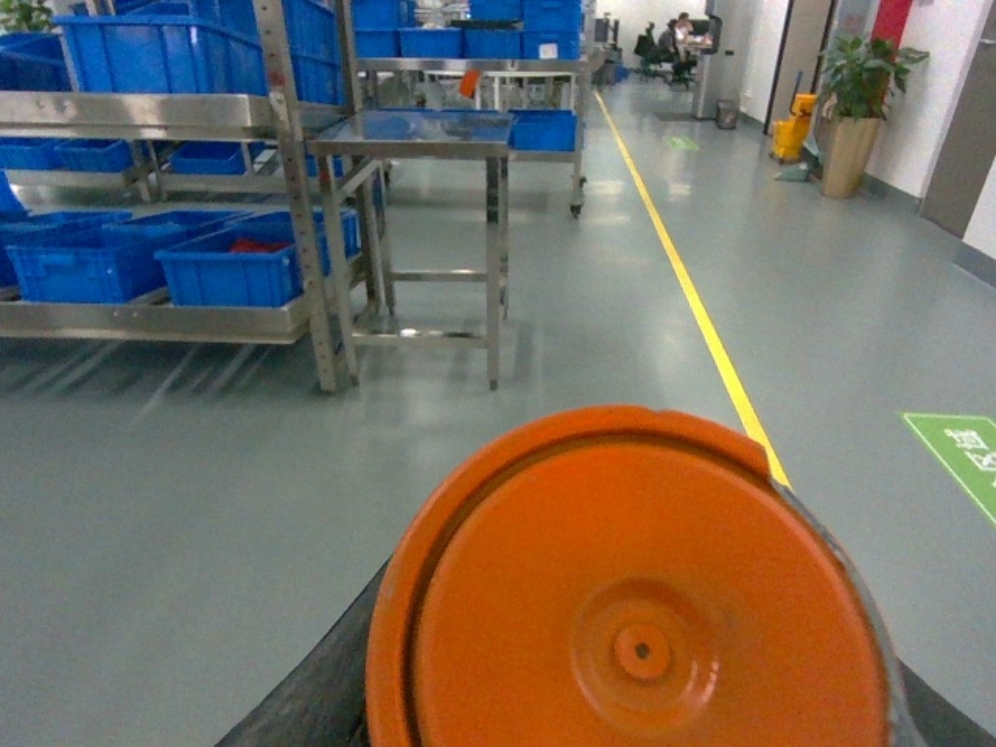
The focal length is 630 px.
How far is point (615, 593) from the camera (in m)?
0.071
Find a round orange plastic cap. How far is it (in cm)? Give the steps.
Position in the image: (610, 582)
Edges: (386, 576), (847, 576)
Span in the image = 847 − 386 = 461 px
Actual span ≈ 5.1 cm
Depth = focal length × actual span ÷ span in the image = 630 × 5.1 ÷ 461 = 7.0 cm
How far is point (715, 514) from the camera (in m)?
0.069
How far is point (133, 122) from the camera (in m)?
1.477
